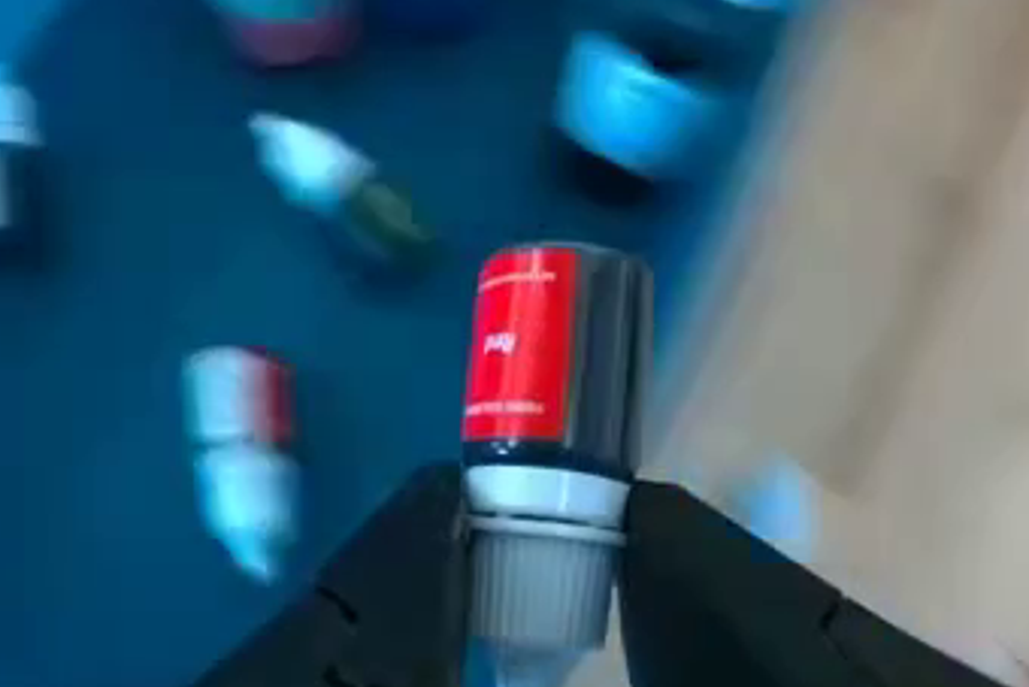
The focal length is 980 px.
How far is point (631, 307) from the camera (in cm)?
9.9
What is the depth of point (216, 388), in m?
0.237
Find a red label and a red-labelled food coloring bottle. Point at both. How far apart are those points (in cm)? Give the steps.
Red label: at (525, 304), depth ~ 9.7 cm
Red-labelled food coloring bottle: at (558, 364), depth ~ 9.4 cm
Offset in the image plane ~ 0.7 cm
Depth offset = 9.7 - 9.4 = 0.3 cm
Straight-line distance = sqrt(offset in the image plane**2 + depth offset**2) = sqrt(0.7**2 + 0.3**2) = 0.8 cm
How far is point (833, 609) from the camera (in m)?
0.073
